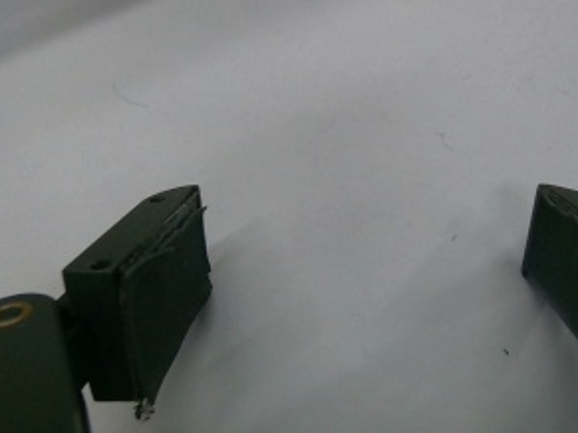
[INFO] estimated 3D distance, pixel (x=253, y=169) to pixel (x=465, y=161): 60 millimeters.
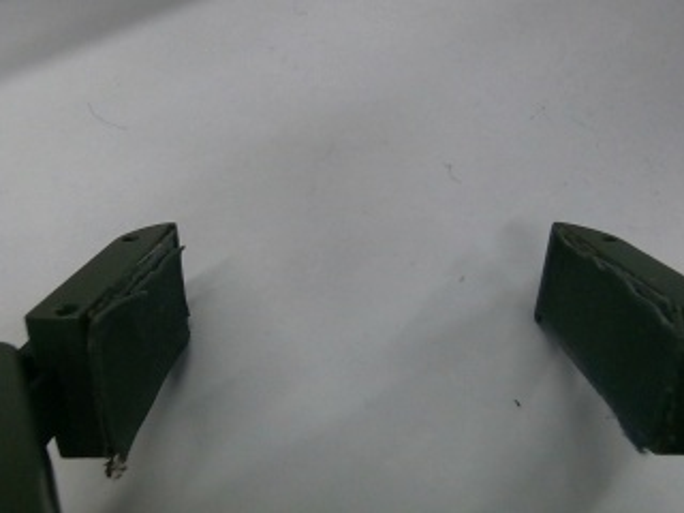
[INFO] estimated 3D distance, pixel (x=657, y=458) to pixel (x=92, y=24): 190 millimeters.
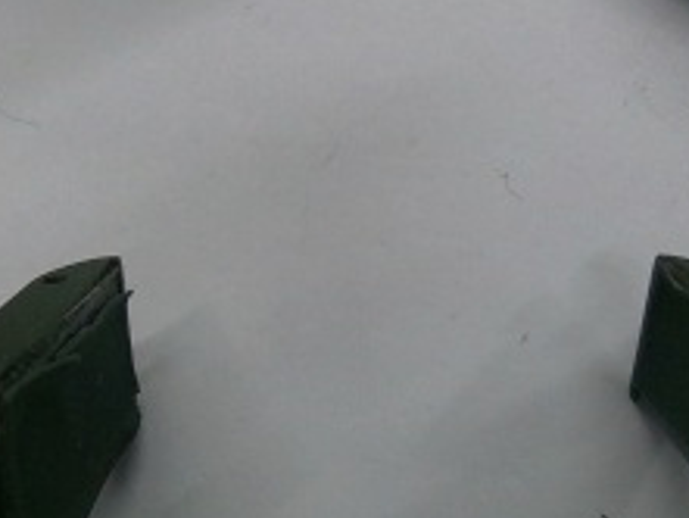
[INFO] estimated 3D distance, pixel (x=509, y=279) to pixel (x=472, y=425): 27 millimeters.
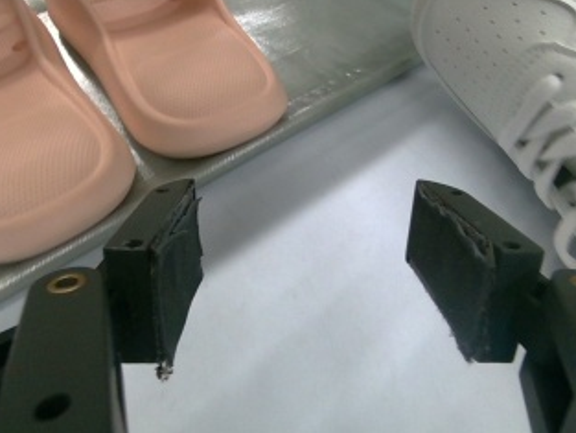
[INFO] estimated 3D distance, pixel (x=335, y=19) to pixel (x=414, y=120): 125 millimeters.
